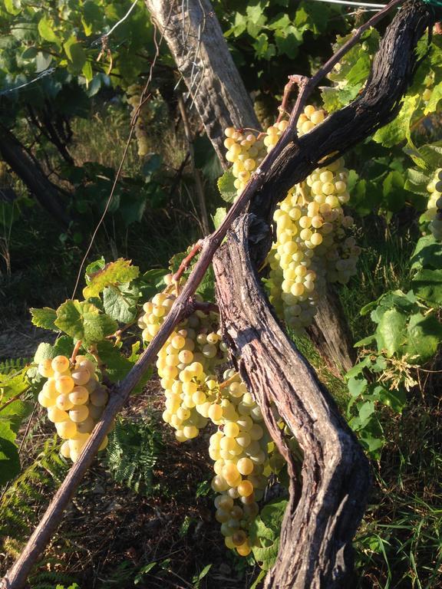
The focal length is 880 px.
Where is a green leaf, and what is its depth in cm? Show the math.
Pixel: (268, 533)
Endpoints: (261, 567), (275, 500)
Apparent span = sqrt((275 - 261)^2 + (567 - 500)^2) = 68 px
Real span ≈ 7.5 cm
Distance = focal length * real span / apparent span = 880 * 7.5 / 68 = 97.1 cm
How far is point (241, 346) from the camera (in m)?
0.814
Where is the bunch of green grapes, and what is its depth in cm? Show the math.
Pixel: (219, 409)
Endpoints: (166, 278), (249, 551)
Apparent span = sqrt((249 - 166)^2 + (551 - 278)^2) = 285 px
Real span ≈ 30.0 cm
Distance = focal length * real span / apparent span = 880 * 30.0 / 285 = 92.6 cm
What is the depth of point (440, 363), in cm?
129.9
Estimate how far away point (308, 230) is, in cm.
104.0
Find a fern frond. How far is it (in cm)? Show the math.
Pixel: (134, 454)
Endpoints: (134, 491), (135, 422)
Apparent span = sqrt((135 - 134)^2 + (491 - 422)^2) = 69 px
Real span ≈ 9.7 cm
Distance = focal length * real span / apparent span = 880 * 9.7 / 69 = 123.7 cm
